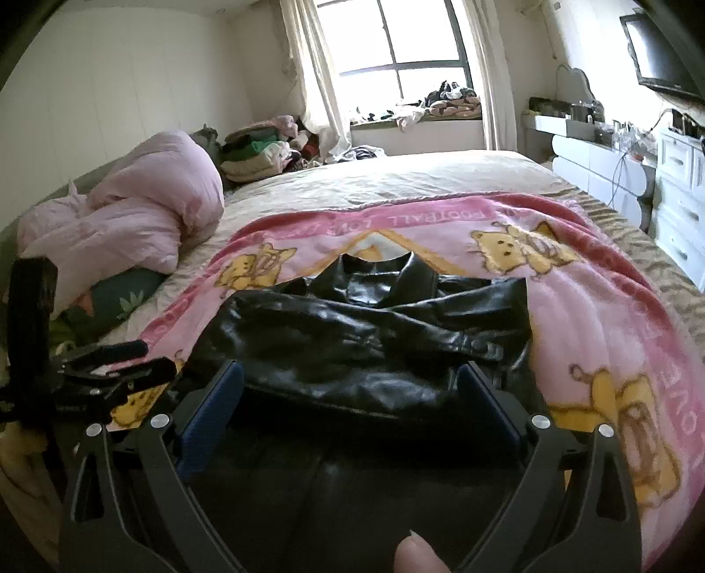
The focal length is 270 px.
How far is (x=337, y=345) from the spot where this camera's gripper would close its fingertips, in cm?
17.0

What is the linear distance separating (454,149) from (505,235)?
2.389m

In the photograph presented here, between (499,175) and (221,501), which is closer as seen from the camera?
(221,501)

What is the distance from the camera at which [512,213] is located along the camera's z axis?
53.4 centimetres

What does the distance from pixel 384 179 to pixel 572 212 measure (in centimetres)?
76.6

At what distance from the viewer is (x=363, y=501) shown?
0.165 metres

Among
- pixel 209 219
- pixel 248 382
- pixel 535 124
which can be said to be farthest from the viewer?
pixel 535 124

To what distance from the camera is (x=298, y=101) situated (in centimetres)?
216.6

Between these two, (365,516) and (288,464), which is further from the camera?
(288,464)

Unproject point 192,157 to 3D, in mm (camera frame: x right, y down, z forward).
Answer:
(-556, -466, 751)

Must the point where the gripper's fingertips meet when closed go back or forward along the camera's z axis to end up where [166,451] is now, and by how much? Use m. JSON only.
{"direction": "back", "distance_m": 0.077}

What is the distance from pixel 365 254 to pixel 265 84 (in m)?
2.893

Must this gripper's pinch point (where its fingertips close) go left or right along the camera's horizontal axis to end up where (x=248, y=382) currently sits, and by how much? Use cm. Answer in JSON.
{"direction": "left", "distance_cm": 11.1}

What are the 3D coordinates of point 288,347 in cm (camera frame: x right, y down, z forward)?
(-7.2, 6.8, 30.8)

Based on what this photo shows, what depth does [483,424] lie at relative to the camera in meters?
0.083

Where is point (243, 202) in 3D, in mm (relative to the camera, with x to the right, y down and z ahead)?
(-574, -467, 1323)

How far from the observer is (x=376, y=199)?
823mm

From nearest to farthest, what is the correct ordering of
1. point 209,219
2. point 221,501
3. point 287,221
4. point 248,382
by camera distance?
point 221,501 < point 248,382 < point 287,221 < point 209,219

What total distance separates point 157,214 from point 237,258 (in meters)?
0.330

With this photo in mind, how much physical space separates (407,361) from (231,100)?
307.8cm

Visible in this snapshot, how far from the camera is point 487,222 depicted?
20.76 inches

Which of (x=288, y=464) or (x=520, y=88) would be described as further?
(x=520, y=88)

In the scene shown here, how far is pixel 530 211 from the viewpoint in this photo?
0.503 m

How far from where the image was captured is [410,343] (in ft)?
0.878

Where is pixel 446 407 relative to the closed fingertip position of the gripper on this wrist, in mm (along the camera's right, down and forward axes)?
(77, 59, 65)

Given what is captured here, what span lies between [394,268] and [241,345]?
266 mm

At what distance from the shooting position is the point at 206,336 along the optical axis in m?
0.339
